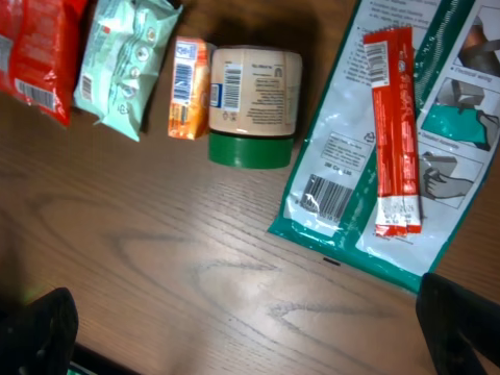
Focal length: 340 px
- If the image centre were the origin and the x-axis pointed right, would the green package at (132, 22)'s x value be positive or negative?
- negative
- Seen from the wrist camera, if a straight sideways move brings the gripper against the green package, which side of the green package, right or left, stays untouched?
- left
